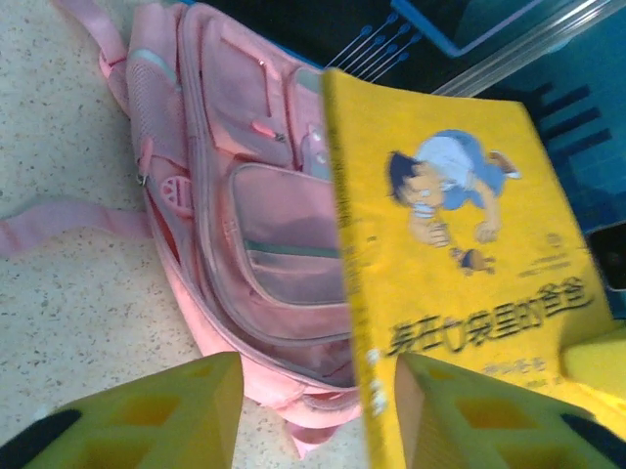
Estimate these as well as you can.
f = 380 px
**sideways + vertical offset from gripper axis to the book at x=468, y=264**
right 8 centimetres, down 3 centimetres

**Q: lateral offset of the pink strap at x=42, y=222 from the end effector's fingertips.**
left 20 centimetres

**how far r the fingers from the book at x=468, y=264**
13 centimetres

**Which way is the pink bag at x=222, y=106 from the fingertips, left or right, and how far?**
left 10 centimetres

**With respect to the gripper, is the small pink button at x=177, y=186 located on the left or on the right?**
left

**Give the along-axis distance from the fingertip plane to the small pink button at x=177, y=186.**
23 centimetres

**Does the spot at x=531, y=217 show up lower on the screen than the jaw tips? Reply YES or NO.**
NO

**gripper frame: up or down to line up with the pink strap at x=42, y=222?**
down

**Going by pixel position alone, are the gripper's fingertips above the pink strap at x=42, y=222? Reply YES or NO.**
NO

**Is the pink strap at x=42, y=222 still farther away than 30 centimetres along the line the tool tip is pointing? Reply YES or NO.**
NO

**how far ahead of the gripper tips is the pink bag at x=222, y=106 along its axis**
32 centimetres

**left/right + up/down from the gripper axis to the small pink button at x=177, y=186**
left 12 centimetres, down 3 centimetres

